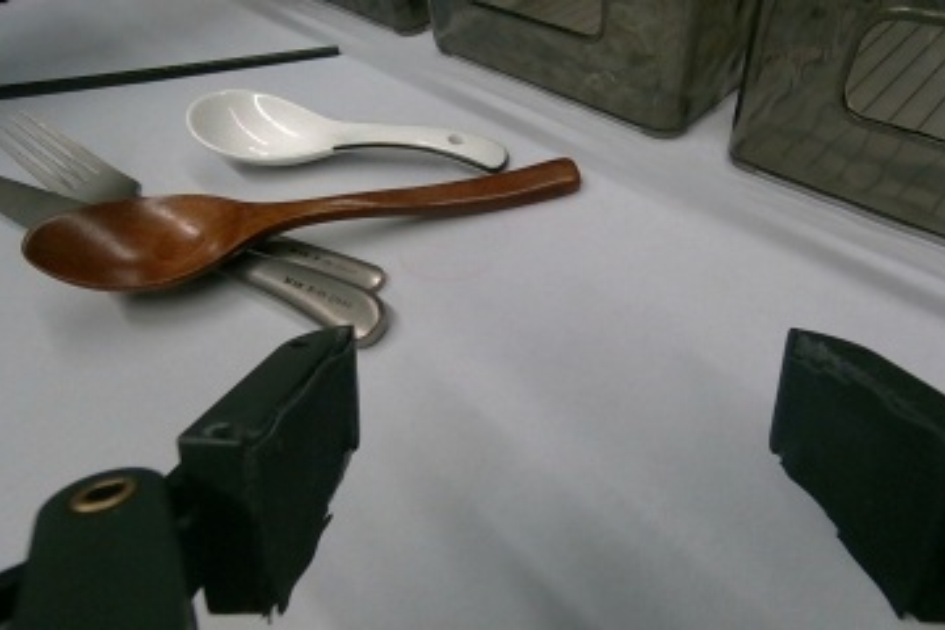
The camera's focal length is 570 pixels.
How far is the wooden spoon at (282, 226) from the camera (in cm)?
18.5
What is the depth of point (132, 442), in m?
0.161
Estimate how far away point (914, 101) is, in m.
0.217
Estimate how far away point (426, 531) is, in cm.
13.5
